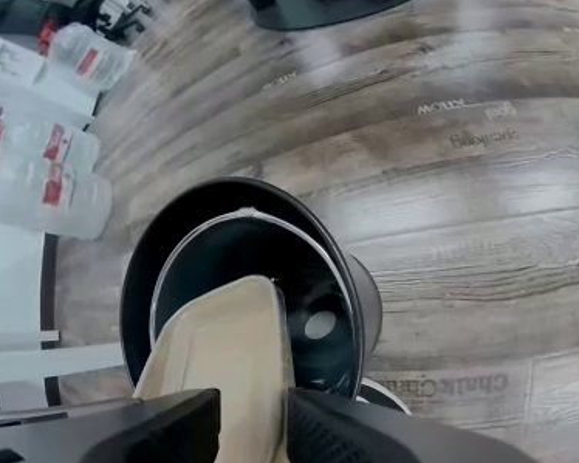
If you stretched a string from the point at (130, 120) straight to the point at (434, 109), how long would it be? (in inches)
43.1 inches
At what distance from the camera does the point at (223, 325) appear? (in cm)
15.1 centimetres
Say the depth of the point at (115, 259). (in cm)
68.3 centimetres
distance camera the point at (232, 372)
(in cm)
12.8 centimetres
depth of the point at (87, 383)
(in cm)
65.2 centimetres
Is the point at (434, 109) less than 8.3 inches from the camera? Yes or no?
No
